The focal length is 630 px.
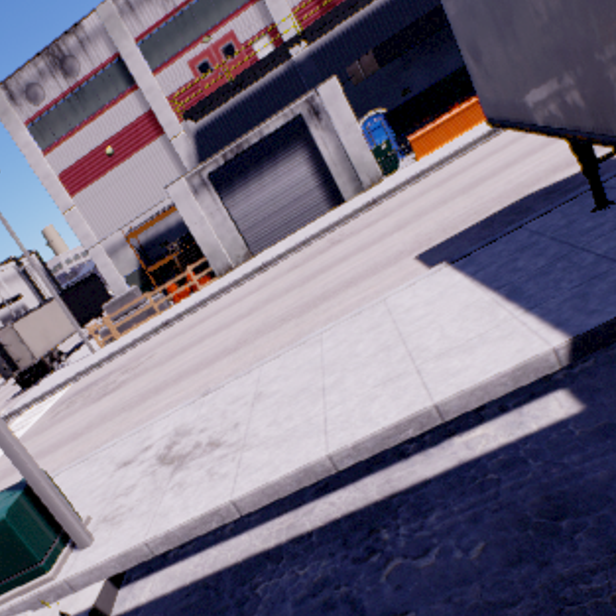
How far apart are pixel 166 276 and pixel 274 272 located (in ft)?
55.9

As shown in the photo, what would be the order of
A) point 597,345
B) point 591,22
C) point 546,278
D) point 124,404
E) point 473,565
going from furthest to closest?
point 124,404 > point 546,278 > point 591,22 > point 597,345 > point 473,565

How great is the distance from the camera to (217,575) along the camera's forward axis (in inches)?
259

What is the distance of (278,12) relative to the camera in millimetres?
36955

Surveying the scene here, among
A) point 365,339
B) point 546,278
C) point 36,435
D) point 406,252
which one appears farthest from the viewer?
point 36,435

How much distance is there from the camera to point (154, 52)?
37.6 meters

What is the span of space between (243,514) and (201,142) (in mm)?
33999

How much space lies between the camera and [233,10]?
1465 inches

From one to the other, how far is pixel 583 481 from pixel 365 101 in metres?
35.0

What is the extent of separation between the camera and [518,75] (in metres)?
10.2

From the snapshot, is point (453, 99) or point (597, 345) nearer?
point (597, 345)

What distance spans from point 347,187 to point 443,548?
26841 millimetres

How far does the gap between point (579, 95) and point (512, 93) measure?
241cm

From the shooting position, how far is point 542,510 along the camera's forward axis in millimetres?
5242

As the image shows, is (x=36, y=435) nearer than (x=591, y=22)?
No

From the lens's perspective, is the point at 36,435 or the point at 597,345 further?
the point at 36,435

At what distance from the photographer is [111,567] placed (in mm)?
7158

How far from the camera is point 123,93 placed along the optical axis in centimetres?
3790

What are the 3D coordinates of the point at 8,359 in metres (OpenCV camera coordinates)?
(-19.26, 3.30, 38.92)

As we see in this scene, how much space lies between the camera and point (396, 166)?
31.6 metres

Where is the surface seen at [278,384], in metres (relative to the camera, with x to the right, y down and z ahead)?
(-0.50, 1.28, 10.18)

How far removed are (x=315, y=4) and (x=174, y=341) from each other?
2259 cm

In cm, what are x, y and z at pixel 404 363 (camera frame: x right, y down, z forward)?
(121, 75, 822)
